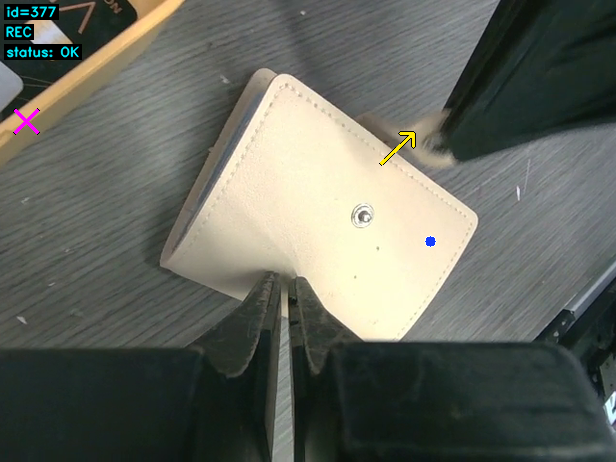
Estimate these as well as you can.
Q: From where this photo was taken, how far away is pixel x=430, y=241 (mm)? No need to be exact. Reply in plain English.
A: The depth is 163 mm.
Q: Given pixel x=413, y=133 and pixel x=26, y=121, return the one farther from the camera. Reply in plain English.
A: Pixel x=413, y=133 sits farther back.
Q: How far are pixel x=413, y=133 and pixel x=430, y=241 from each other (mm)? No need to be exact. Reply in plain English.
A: Around 50 mm, point to point.
